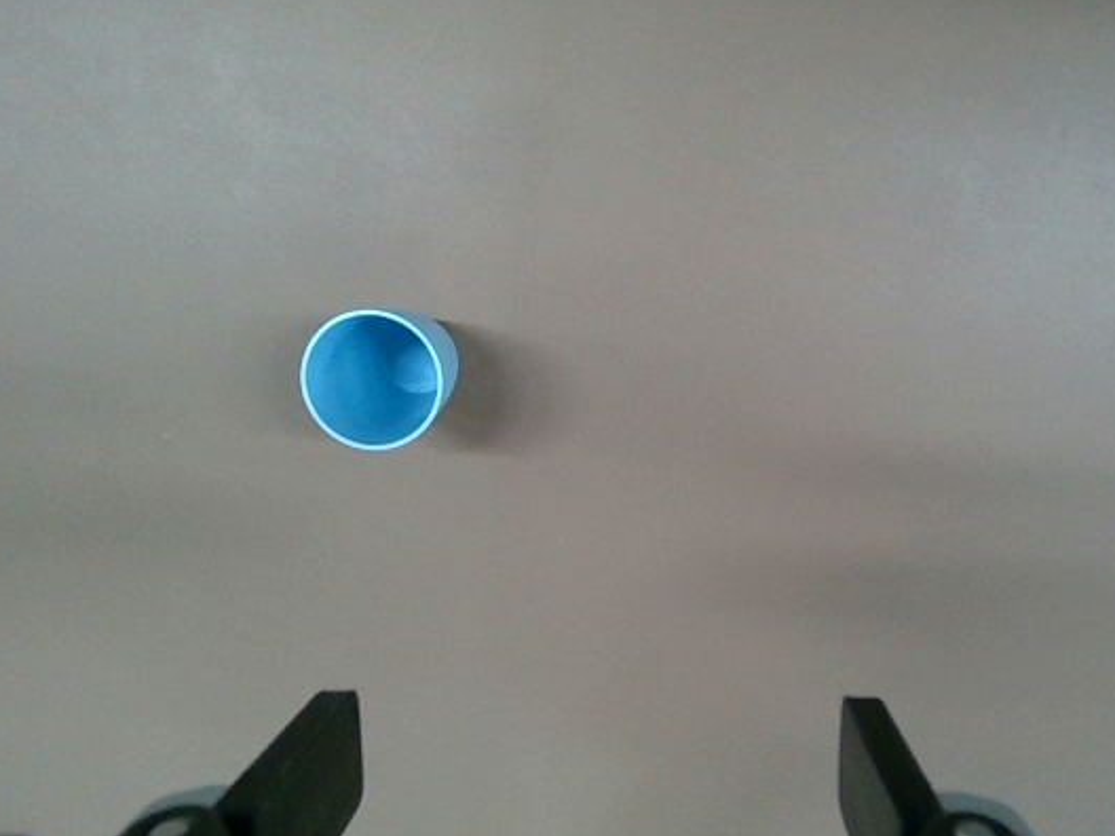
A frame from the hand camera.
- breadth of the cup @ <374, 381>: 8.3 cm
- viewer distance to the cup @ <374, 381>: 52.9 cm
